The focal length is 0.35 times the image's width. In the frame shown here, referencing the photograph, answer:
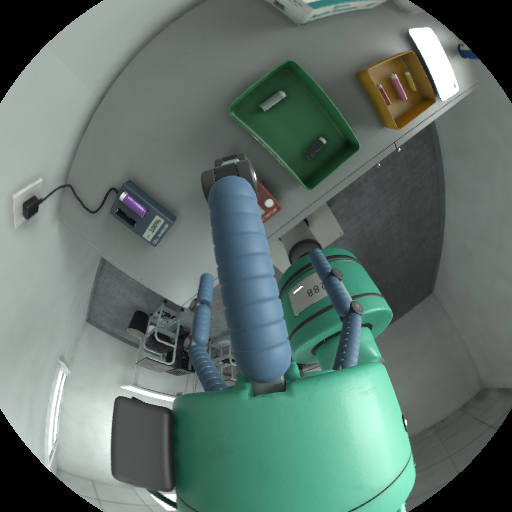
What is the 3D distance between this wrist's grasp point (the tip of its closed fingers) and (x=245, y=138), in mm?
209

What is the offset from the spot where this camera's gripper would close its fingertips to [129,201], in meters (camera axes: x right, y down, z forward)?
(-0.235, -0.086, 0.093)

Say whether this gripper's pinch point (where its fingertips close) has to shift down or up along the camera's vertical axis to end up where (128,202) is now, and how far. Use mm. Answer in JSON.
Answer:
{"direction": "up", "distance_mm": 84}

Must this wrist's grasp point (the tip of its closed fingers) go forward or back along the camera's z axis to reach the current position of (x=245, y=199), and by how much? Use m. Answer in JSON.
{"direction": "back", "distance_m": 0.126}

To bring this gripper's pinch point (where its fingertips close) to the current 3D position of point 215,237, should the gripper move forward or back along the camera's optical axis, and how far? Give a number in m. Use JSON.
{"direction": "back", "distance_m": 0.126}

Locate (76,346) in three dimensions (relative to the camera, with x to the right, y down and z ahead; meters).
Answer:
(-2.747, 1.385, 1.492)

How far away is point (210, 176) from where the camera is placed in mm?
54

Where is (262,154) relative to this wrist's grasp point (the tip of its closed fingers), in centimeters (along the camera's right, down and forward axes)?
(1.4, -16.6, 11.2)

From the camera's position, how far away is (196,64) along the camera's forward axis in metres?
0.163

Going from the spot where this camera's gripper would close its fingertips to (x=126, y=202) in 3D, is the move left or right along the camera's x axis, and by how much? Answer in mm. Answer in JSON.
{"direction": "left", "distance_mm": 241}

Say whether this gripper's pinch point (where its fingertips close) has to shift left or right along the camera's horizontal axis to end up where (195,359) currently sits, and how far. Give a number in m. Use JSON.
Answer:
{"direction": "left", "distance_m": 0.044}

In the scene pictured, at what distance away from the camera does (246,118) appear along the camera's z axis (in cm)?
24.1

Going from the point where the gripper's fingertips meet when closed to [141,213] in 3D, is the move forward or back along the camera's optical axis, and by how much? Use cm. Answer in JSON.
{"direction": "forward", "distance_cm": 11.1}

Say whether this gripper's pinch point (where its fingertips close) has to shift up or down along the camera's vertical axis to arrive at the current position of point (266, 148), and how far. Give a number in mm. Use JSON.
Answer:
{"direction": "up", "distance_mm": 162}

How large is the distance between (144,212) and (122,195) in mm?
58

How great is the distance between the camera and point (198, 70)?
17.2 cm

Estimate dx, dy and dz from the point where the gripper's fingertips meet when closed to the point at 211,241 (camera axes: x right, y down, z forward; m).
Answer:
(-0.097, -0.016, 0.217)

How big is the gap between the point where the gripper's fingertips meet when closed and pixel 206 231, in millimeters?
228
